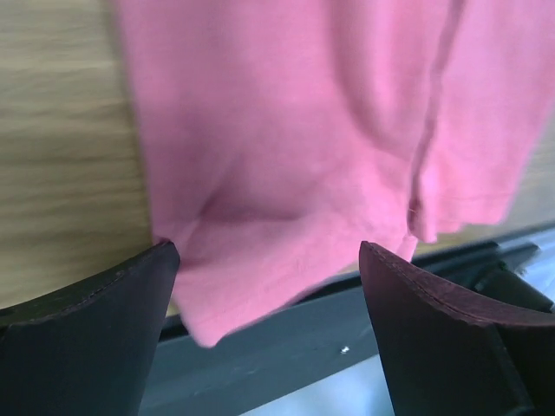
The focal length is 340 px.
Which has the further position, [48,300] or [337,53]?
[337,53]

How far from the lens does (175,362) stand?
0.667 feet

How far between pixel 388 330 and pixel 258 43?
0.11 metres

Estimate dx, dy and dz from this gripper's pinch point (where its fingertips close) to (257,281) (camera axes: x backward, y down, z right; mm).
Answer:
(-42, 22, -7)

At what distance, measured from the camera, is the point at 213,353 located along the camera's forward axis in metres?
0.22

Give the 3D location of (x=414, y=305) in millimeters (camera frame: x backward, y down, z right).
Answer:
(-93, 26, 37)

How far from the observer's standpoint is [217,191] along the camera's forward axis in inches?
5.86

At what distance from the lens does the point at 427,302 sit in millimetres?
84

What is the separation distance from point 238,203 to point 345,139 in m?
0.06

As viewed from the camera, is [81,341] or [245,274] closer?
[81,341]

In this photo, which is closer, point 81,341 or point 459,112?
point 81,341

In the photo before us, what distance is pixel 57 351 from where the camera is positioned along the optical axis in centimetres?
7.3

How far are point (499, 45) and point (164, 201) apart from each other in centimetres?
18.9

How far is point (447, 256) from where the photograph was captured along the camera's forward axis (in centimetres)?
30.6

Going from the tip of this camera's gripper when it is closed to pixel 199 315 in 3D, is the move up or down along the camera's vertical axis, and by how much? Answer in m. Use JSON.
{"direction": "down", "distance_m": 0.039}

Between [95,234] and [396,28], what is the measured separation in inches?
5.96

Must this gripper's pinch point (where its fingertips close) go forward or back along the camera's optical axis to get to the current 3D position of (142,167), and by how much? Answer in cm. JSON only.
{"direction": "back", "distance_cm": 2.3}

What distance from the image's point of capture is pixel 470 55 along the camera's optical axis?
0.571ft

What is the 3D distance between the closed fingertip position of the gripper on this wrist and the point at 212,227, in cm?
2.9

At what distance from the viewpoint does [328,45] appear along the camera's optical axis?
5.23 inches

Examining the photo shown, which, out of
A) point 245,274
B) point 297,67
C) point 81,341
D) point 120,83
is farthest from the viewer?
point 245,274

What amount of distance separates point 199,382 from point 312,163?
0.552 feet

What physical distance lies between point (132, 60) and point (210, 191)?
0.194ft

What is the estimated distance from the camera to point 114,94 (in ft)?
0.36

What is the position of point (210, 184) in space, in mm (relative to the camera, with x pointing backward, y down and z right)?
(-145, -12, -30)

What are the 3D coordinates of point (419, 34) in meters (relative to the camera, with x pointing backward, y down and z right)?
(-0.152, -0.081, 0.063)

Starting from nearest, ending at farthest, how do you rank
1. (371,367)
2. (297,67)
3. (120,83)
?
(120,83), (297,67), (371,367)
